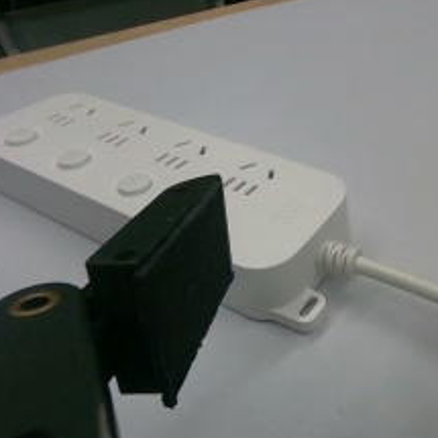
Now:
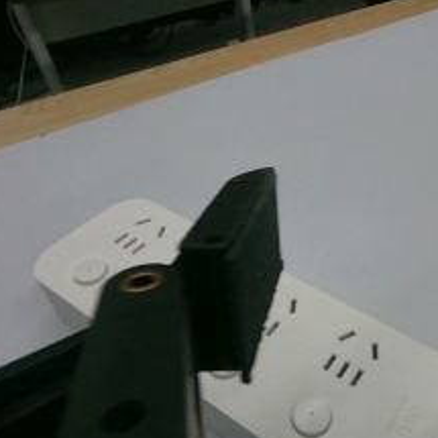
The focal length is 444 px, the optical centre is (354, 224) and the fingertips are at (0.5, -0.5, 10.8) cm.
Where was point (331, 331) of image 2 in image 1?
[233, 163]
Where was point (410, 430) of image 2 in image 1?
[293, 218]
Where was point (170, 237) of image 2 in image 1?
[98, 114]
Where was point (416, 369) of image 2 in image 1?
[306, 183]
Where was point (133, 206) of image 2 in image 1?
[68, 97]
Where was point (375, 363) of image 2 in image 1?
[270, 181]
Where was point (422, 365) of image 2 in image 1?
[312, 180]
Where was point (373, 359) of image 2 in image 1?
[269, 179]
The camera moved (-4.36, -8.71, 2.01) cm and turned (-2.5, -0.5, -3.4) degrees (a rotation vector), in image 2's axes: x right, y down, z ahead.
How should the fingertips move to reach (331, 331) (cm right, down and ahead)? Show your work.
Match in image 1: (233, 163)
Lens distortion: small
Without the rotation = (233, 163) rotated by (2.5, 0.5, 3.4) degrees = (241, 136)
Parallax in y = 136 - 331 = -195 px
Pixels from centre = 136 - 224 = -88 px
Depth = (focal length · move down - pixels from centre · move ahead) / parallax = (444 · (-8.71) - (-88) · 2.01) / (-195) = (-3867.24 - (-176.88)) / (-195) = -3690.36 / (-195) = 18.9 cm
Right of the camera = (x - centre x) · depth / focal length = (331 - 354) · 18.9 / 444 = -1.0 cm
Down from the camera = (y - centre y) · depth / focal length = (331 - 224) · 18.9 / 444 = 4.6 cm
Offset = (right, down, depth) - fingertips = (-1.0, 4.6, 18.9) - (0.5, -0.5, 10.8) = (-1.5, 5.1, 8.1) cm
Between the fingers? no
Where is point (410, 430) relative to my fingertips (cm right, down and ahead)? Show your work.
Match in image 1: (293, 218)
Lens distortion: small
Without the rotation = (293, 218) rotated by (2.5, 0.5, 3.4) degrees = (298, 195)
Parallax in y = 195 - 430 = -235 px
Pixels from centre = 195 - 224 = -29 px
Depth = (focal length · move down - pixels from centre · move ahead) / parallax = (444 · (-8.71) - (-29) · 2.01) / (-235) = (-3867.24 - (-58.29)) / (-235) = -3808.95 / (-235) = 16.2 cm
Right of the camera = (x - centre x) · depth / focal length = (410 - 354) · 16.2 / 444 = 2.0 cm
Down from the camera = (y - centre y) · depth / focal length = (430 - 224) · 16.2 / 444 = 7.5 cm
Offset = (right, down, depth) - fingertips = (2.0, 7.5, 16.2) - (0.5, -0.5, 10.8) = (1.5, 8.0, 5.4) cm
Between the fingers? no
